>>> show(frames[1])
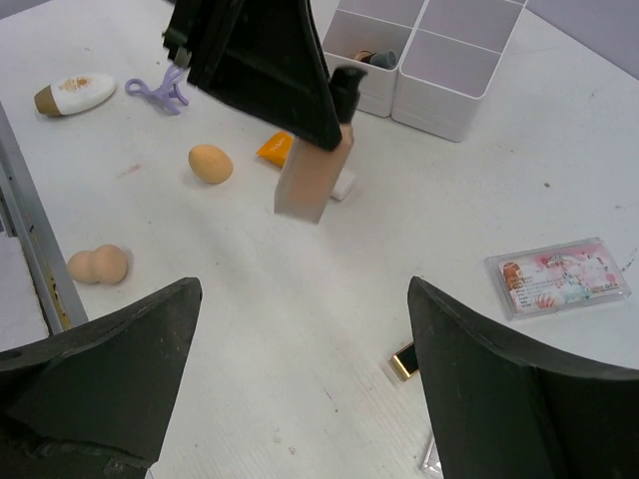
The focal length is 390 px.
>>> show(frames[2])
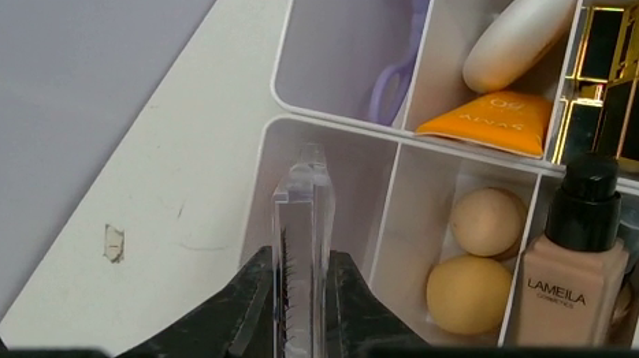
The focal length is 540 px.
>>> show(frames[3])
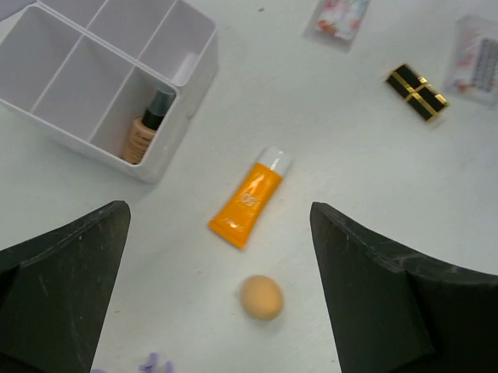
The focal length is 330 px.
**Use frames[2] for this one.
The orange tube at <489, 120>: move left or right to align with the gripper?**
left

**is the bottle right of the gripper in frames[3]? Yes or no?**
no

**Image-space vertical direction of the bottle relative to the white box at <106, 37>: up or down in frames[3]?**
down

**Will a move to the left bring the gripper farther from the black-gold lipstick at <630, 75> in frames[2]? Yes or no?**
yes

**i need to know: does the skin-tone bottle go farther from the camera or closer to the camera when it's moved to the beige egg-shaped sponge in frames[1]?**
farther

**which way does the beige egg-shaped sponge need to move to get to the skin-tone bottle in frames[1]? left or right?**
right

